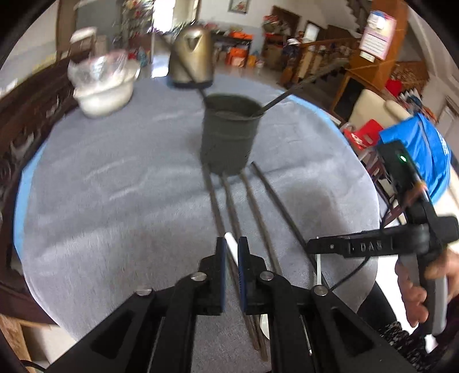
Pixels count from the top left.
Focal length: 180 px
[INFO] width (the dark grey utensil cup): 0.070m
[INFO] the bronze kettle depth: 0.373m
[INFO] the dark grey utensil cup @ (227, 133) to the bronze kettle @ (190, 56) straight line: 0.379m
